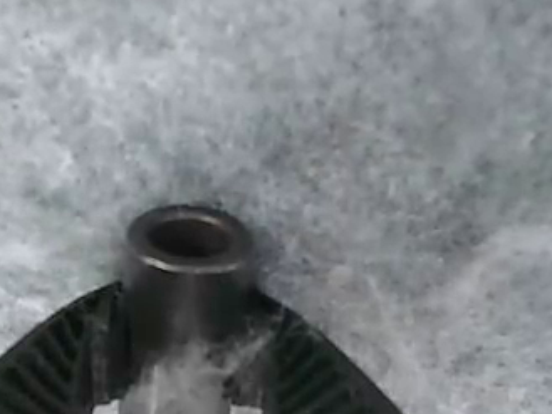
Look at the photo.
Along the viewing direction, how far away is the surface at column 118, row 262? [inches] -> 4.6 in
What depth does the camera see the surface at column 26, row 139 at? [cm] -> 10.8 cm
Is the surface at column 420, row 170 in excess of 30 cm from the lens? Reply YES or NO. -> NO
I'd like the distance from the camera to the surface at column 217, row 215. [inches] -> 4.4 in
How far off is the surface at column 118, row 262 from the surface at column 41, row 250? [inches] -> 0.5 in
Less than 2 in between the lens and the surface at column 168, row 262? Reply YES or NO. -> NO
